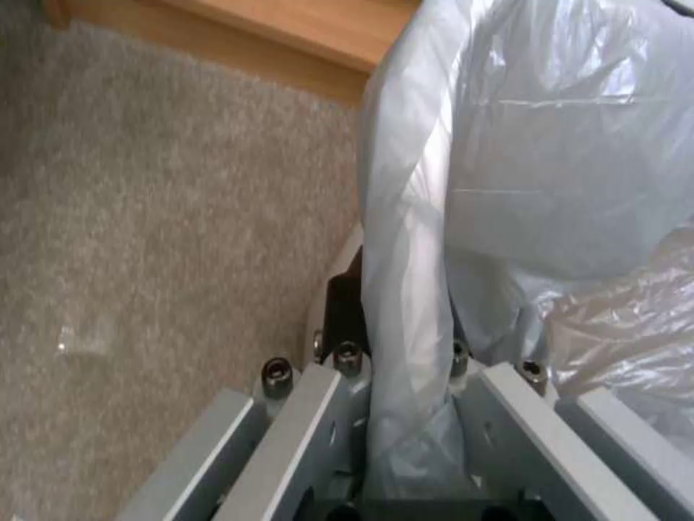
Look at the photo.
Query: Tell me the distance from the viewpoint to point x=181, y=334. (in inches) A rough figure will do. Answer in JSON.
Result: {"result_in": 12}
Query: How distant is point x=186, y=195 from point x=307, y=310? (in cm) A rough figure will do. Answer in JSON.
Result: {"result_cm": 14}
